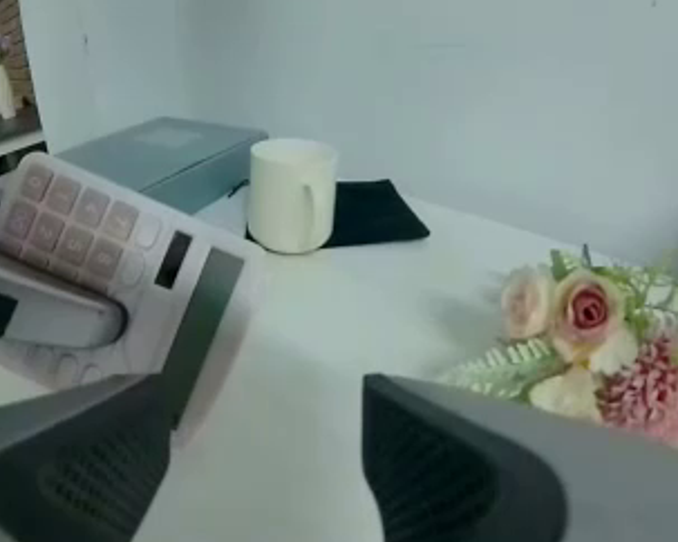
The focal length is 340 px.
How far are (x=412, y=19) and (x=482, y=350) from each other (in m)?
0.389

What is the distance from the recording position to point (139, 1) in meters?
0.418

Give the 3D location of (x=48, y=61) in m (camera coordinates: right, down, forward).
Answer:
(-0.615, -0.441, 0.458)

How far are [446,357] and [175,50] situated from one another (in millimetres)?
706

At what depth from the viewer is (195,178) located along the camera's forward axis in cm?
35.8

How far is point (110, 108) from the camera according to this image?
1.538 feet

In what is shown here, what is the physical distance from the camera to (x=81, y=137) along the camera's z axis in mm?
518

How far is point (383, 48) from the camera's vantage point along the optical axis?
0.400 metres

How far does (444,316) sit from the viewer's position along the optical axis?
0.958 ft

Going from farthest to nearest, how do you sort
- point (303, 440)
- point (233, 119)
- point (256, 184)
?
point (233, 119) > point (256, 184) > point (303, 440)

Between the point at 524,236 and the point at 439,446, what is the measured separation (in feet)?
1.305

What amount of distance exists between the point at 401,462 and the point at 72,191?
16.5cm

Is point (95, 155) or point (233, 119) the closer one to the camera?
point (95, 155)

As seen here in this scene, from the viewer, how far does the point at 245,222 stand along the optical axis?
1.233 feet

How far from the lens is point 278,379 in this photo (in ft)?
0.747

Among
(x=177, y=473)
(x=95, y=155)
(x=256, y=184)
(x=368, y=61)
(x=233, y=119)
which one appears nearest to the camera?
(x=177, y=473)

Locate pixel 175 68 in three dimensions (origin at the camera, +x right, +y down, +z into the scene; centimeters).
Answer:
(-32.3, -41.4, 55.1)

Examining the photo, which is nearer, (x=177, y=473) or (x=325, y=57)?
(x=177, y=473)

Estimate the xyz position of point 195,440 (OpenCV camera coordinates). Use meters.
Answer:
(-0.081, 0.105, 0.185)

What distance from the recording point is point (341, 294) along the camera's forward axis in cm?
30.0

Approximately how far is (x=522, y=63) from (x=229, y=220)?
0.401 meters

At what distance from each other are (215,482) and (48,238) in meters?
0.157

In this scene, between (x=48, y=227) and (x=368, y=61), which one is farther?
(x=368, y=61)
